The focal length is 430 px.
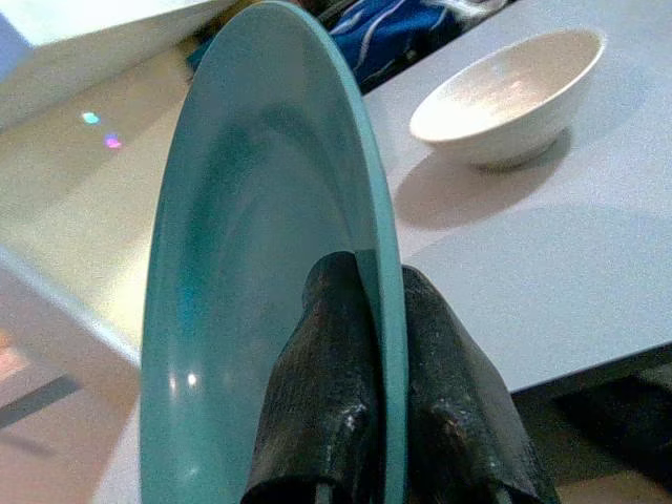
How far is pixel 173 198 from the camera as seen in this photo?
0.664 feet

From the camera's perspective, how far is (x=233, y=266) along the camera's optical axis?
18.6 cm

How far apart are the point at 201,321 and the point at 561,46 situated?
0.32 m

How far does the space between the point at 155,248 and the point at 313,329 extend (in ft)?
0.56

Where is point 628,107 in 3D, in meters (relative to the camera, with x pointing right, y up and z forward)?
(0.207, 0.099, 0.297)

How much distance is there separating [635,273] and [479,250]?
95 millimetres

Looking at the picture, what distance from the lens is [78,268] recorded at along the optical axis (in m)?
0.48

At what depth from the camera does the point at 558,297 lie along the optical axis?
8.55 inches

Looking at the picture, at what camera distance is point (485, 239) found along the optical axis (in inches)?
11.29

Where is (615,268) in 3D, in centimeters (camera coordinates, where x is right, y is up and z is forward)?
(13.9, -1.0, 20.9)

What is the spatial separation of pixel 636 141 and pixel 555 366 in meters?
0.17

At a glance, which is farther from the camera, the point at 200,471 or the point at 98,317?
the point at 98,317

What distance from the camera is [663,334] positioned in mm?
174

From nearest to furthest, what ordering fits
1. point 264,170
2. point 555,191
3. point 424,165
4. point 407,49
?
point 264,170, point 555,191, point 424,165, point 407,49

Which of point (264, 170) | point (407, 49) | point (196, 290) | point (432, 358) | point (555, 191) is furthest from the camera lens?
point (407, 49)

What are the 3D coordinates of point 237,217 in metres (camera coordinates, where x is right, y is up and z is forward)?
(-0.041, 0.013, 0.181)

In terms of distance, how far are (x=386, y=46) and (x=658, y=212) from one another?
68.6 centimetres

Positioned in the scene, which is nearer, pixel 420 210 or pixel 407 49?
pixel 420 210

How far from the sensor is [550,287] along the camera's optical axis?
0.737ft

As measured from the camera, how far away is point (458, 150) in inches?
11.75

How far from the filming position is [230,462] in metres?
0.17

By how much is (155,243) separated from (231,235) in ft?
0.17

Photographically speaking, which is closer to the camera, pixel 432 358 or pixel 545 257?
pixel 432 358
